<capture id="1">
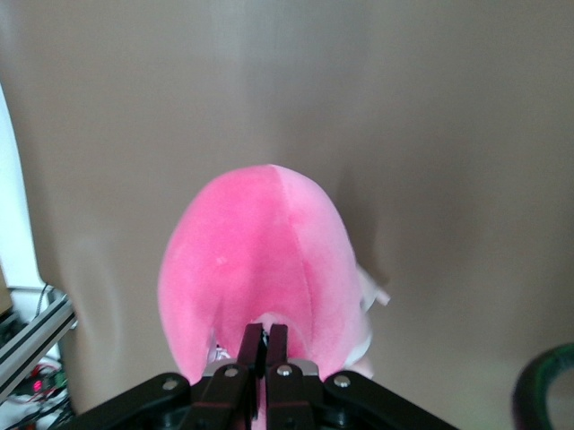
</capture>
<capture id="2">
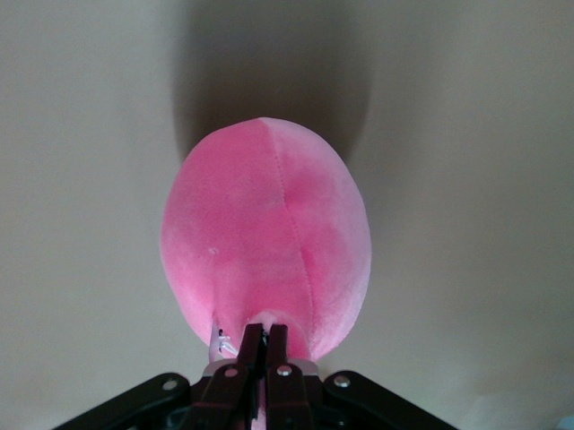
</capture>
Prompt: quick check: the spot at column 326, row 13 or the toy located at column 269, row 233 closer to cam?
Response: toy located at column 269, row 233

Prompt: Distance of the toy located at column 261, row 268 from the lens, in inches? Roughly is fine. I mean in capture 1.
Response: 6

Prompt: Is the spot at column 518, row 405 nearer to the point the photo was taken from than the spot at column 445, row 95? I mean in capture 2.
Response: nope

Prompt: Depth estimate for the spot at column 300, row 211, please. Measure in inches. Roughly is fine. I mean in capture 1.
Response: 7

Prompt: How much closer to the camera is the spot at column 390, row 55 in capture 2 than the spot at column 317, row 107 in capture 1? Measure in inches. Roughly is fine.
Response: 10

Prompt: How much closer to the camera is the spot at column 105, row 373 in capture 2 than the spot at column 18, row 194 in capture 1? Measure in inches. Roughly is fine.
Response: 4

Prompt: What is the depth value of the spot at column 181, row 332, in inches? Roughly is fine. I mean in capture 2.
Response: 17

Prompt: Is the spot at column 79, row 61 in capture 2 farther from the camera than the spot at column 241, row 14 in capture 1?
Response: nope

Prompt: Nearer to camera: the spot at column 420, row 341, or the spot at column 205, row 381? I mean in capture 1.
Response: spot at column 205, row 381

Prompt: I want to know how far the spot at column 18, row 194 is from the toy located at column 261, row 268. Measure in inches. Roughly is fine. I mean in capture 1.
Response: 24

